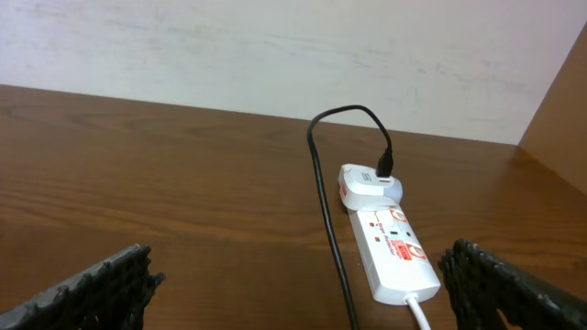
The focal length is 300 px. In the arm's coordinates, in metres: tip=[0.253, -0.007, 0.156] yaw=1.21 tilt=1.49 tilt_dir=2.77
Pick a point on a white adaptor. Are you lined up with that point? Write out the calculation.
White adaptor: pixel (404, 282)
Spot straight below the gripper: below the picture
Gap right in the picture ≈ 0.120 m
Gap up in the picture ≈ 0.118 m
Picture right, in the arm's axes = (cos(yaw), sin(yaw)) = (cos(1.21), sin(1.21)) = (0.353, 0.936)
Picture up, in the arm's axes = (-sin(yaw), cos(yaw)) = (-0.936, 0.353)
Move = gap right * picture right + gap up * picture up = 0.120 * (0.353, 0.936) + 0.118 * (-0.936, 0.353) = (-0.068, 0.154) m
New position = tip + move = (0.253, -0.007) + (-0.068, 0.154) = (0.185, 0.147) m
Distance to move = sqrt((-0.068)^2 + 0.154^2) = 0.168 m
Lined up (within 0.02 m)? 0.168 >= 0.02, so no
